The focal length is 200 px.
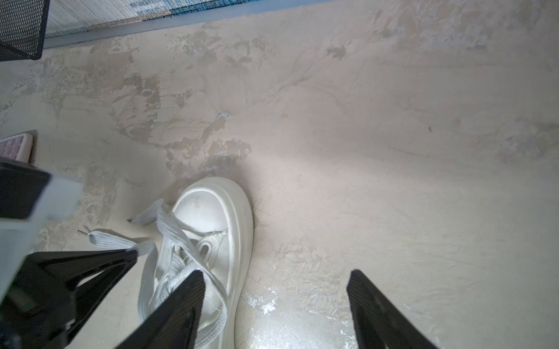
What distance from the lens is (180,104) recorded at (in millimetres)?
286

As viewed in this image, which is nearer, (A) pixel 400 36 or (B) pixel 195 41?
(A) pixel 400 36

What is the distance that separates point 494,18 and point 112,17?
56.1 centimetres

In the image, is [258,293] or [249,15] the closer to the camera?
[258,293]

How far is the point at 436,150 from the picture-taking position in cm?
19.6

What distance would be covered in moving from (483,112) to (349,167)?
5.24 inches

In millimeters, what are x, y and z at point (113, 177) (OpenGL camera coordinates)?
(-247, -8, -298)

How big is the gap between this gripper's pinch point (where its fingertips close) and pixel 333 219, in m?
0.132

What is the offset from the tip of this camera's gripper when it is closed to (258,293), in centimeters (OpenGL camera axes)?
(-1.9, -7.6, -12.5)

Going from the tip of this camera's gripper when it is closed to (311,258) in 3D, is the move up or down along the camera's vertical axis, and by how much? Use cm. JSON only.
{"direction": "down", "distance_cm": 3.6}

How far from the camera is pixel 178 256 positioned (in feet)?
0.618

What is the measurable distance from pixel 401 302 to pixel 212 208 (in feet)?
0.650

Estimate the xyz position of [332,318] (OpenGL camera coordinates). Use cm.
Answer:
(5.6, -13.7, -19.7)

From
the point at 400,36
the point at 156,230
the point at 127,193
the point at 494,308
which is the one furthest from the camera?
the point at 127,193

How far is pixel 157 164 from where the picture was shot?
0.280 m

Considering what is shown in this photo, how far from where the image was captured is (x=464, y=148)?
0.624 ft

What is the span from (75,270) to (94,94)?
299 millimetres

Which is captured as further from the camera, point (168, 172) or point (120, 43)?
point (120, 43)

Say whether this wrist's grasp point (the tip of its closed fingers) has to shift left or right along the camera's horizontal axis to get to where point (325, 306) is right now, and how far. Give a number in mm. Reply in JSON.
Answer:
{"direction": "right", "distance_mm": 51}

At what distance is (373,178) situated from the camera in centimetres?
20.6

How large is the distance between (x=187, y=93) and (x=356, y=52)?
0.756 ft

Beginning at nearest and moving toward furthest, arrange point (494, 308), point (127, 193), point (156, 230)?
point (494, 308), point (156, 230), point (127, 193)

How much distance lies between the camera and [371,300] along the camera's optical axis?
0.074 m

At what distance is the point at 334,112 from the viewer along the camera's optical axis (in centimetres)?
22.7

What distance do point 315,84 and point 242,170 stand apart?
0.133 meters

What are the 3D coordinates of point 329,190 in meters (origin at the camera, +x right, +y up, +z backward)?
(0.058, -0.019, -0.216)

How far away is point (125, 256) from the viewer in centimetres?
21.0
